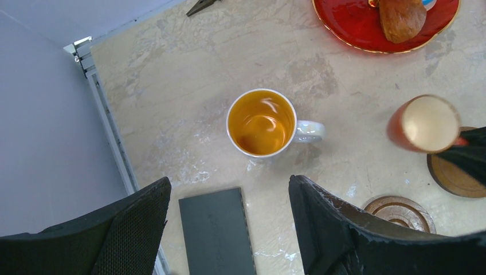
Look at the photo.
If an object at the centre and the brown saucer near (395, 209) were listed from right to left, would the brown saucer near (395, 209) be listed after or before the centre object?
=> before
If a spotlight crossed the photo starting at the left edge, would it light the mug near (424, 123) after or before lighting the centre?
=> after
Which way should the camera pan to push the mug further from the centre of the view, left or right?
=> left
